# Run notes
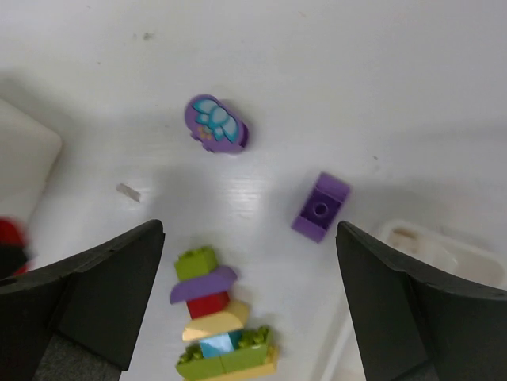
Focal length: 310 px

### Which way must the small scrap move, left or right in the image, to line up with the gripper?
Right

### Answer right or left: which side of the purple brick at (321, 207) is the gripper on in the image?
Left

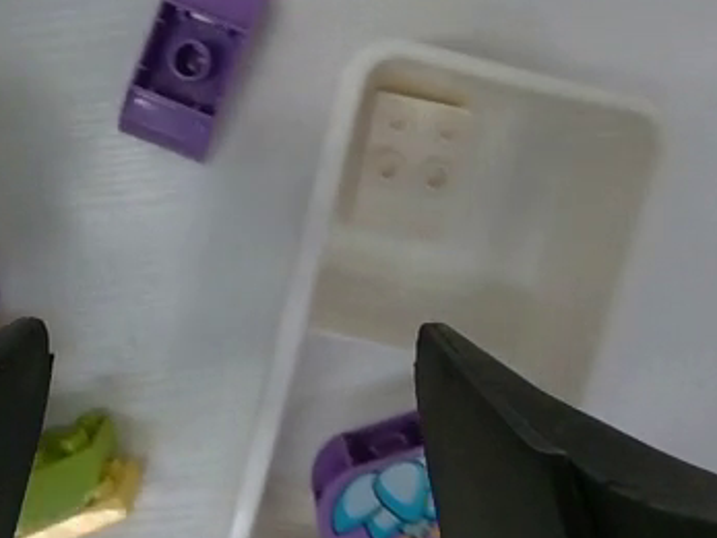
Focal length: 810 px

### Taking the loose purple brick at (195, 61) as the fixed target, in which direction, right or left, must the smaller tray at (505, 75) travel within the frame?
Left

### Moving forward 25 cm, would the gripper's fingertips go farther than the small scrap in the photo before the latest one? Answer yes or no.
Yes

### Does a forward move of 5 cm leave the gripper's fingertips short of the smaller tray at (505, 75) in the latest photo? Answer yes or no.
Yes

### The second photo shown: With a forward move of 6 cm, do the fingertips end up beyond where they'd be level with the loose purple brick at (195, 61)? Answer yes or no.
No

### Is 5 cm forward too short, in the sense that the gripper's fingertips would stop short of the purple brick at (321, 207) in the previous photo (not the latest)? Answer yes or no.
Yes

